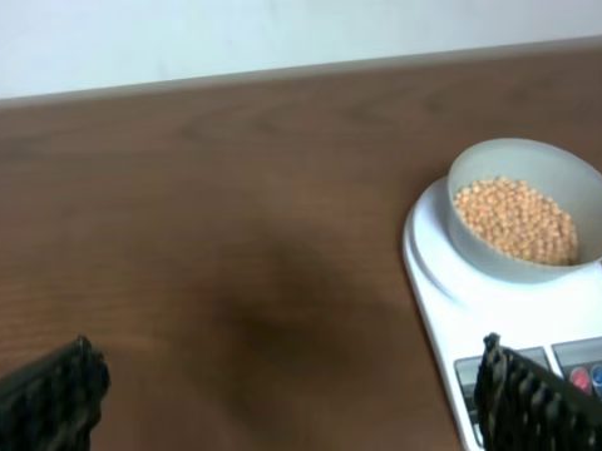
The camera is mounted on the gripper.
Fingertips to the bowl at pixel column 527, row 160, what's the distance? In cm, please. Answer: 30.8
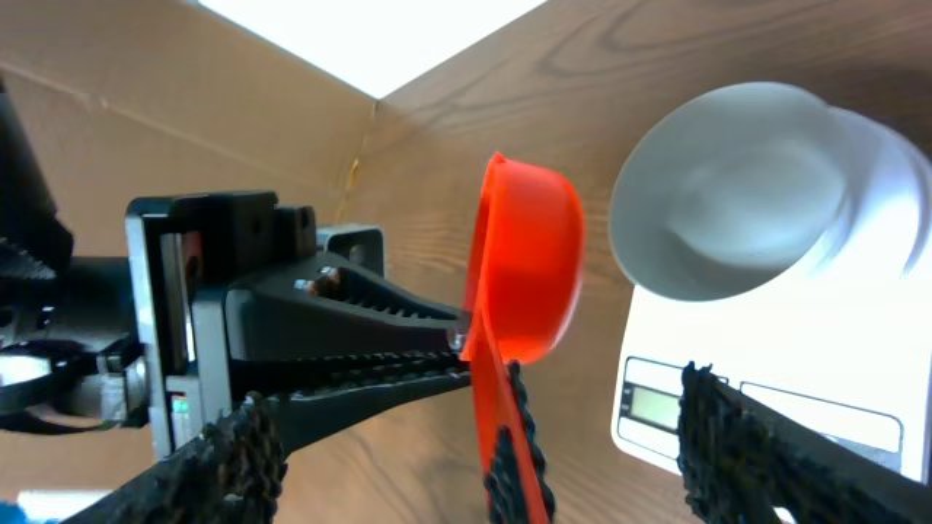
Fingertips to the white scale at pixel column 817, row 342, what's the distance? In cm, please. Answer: 22.6
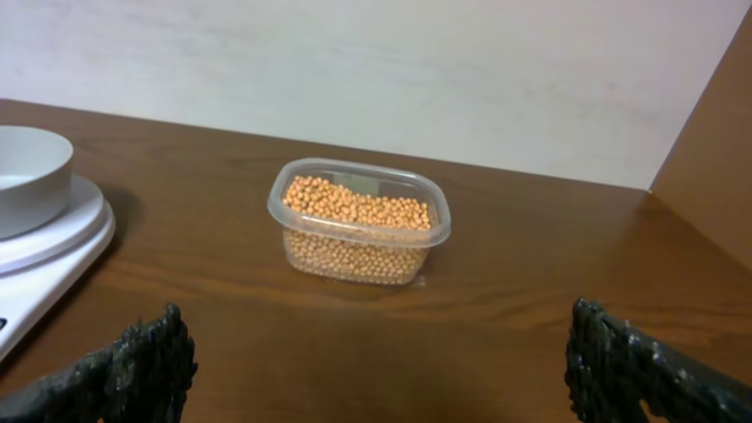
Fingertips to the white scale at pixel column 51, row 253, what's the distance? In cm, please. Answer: 29.7
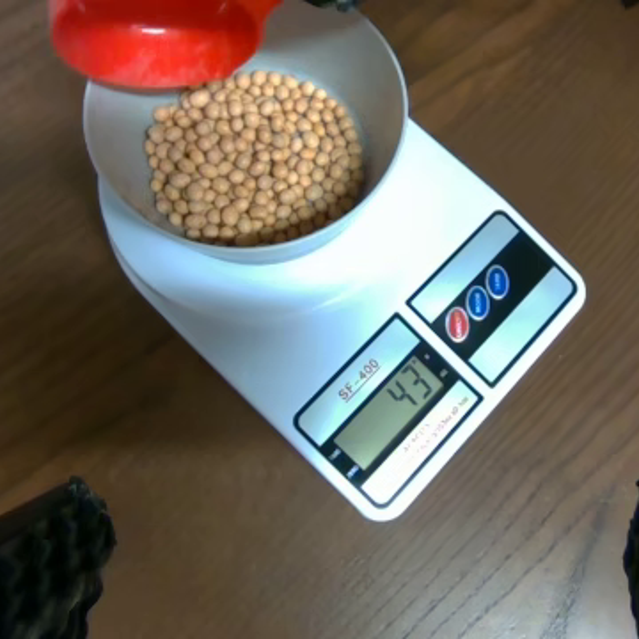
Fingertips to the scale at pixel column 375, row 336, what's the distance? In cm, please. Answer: 16.4
